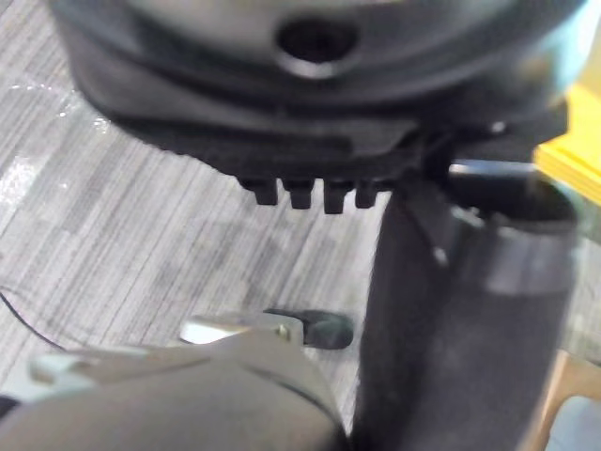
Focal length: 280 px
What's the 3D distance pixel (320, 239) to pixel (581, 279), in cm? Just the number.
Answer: 67.6
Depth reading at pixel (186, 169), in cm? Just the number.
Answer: 60.7
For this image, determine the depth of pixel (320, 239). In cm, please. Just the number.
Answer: 62.8
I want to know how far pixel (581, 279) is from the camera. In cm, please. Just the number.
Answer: 70.6
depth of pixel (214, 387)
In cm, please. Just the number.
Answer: 5.6
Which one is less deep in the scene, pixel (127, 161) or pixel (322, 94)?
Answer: pixel (322, 94)
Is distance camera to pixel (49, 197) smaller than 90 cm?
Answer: Yes
